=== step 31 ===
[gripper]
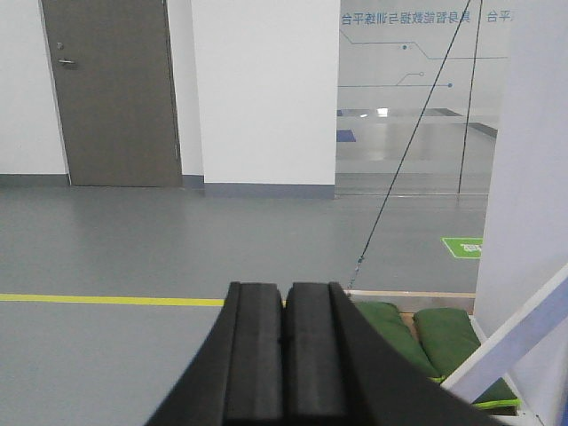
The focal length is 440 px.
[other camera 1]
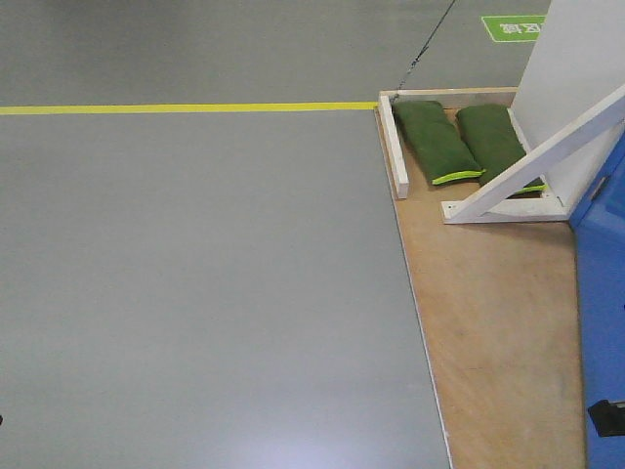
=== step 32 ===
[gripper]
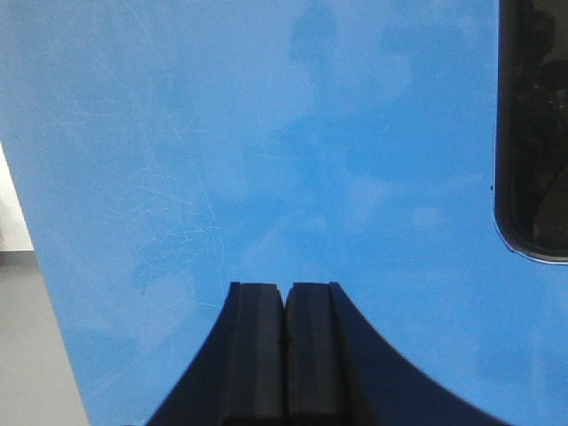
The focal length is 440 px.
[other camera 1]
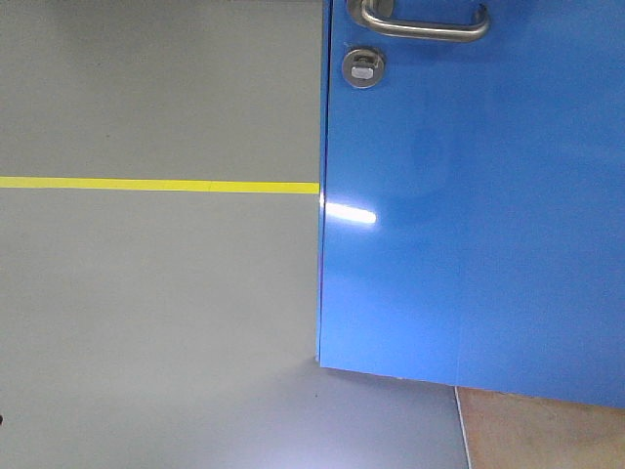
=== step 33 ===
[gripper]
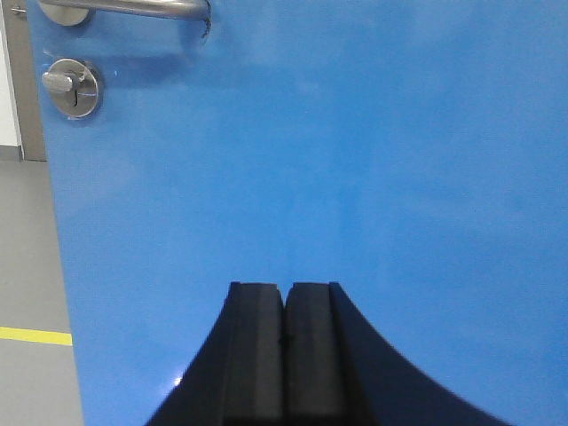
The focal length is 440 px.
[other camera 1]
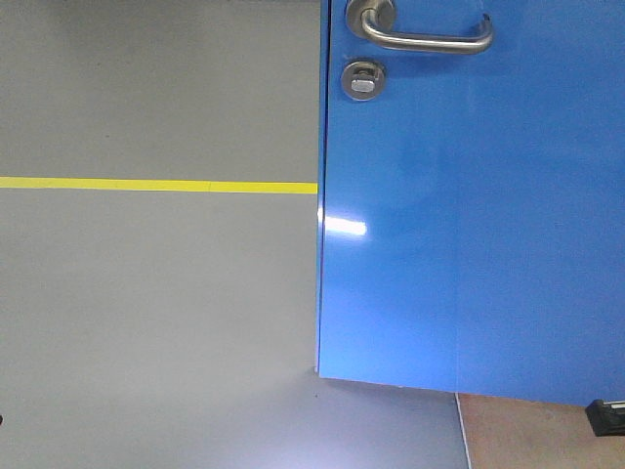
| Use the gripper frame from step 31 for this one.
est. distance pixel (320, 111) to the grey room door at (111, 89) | 1.57 meters |
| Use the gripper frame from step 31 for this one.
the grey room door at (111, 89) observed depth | 3.27 meters |
